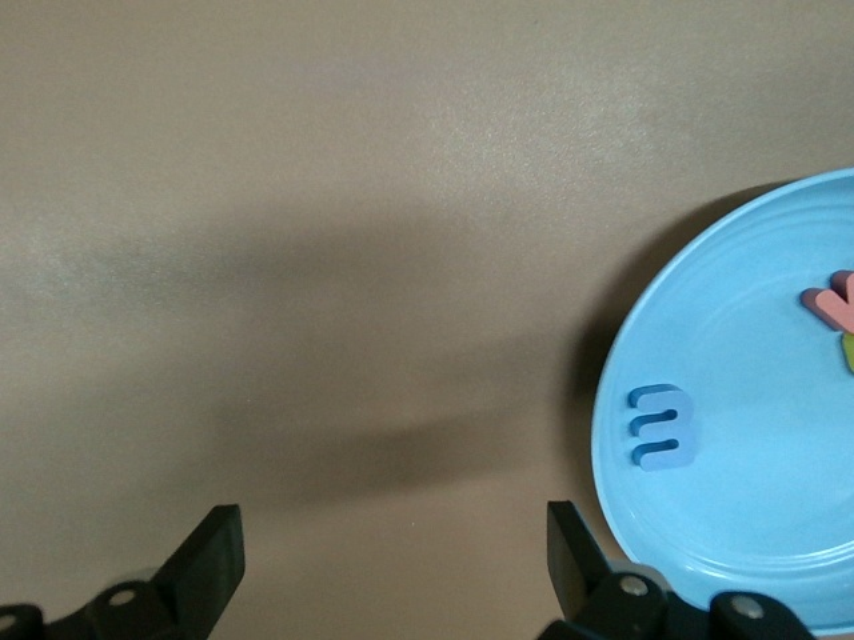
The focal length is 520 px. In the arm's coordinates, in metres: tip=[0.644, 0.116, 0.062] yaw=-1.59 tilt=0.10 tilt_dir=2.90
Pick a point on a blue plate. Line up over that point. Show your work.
Blue plate: at (746, 535)
Spot straight below the gripper: (407, 426)
Offset right in the image ≈ 0.153 m
Offset up in the image ≈ -0.053 m
Image right, in the arm's axes = (cos(yaw), sin(yaw)) = (cos(-1.59), sin(-1.59)) = (-0.019, -1.000)
Image up, in the arm's axes = (-sin(yaw), cos(yaw)) = (1.000, -0.019)
Move = offset right × image right + offset up × image up = 0.153 × (-0.019, -1.000) + (-0.053) × (1.000, -0.019) = (-0.056, -0.152) m
Target = tip + move = (0.644, 0.116) + (-0.056, -0.152) = (0.588, -0.036) m
Distance to move = √((-0.056)² + (-0.152)²) = 0.162 m
Already lined up (within 0.02 m)? 0.162 ≥ 0.02, so no
